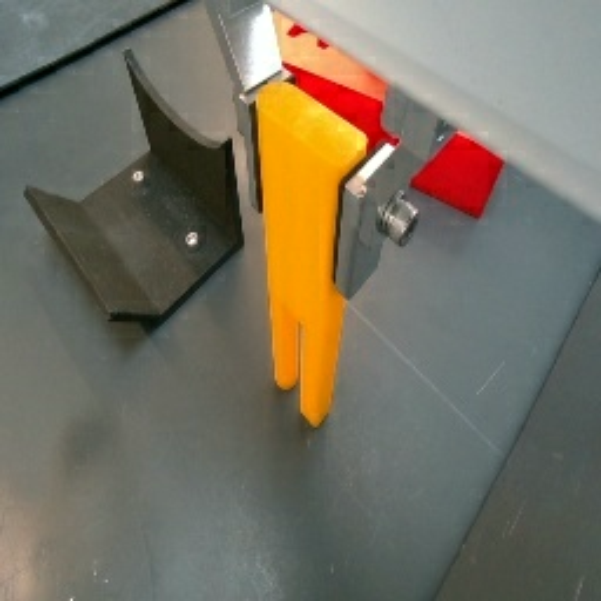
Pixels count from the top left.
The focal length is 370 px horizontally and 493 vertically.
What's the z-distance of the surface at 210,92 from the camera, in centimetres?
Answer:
approx. 37.8 cm
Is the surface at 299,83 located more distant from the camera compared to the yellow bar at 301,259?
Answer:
yes
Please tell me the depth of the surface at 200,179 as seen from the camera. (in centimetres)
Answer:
approx. 27.7 cm
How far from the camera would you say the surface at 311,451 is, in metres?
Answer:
approx. 0.220 m
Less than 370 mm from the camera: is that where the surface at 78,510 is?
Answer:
yes
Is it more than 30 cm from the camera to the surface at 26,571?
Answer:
no
